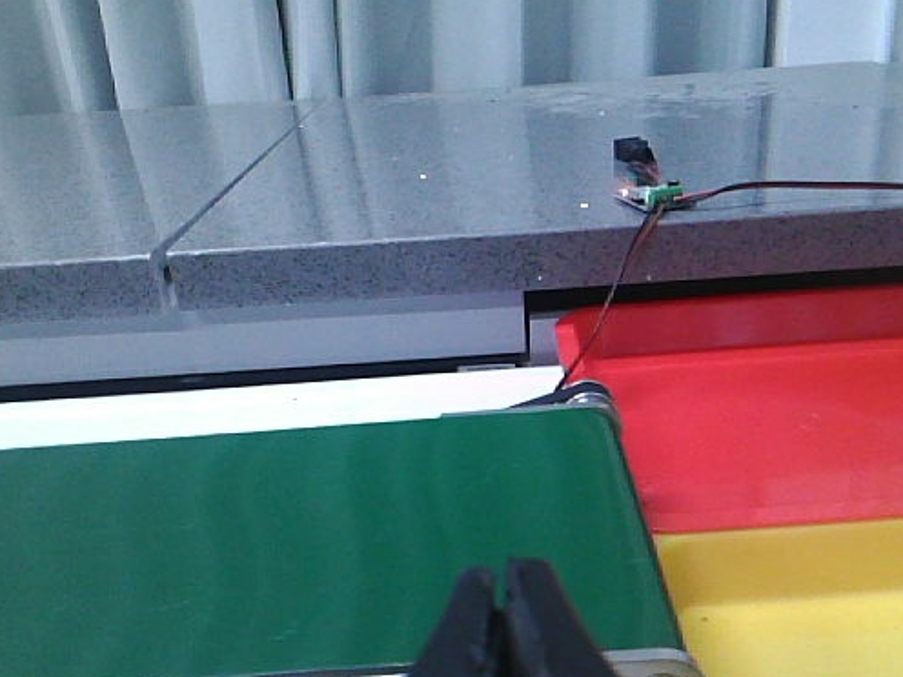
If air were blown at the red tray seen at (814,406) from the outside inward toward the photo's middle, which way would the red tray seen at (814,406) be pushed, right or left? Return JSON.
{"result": "left"}
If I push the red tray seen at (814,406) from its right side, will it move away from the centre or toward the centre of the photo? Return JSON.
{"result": "toward the centre"}
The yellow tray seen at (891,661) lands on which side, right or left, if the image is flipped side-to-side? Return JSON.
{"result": "left"}
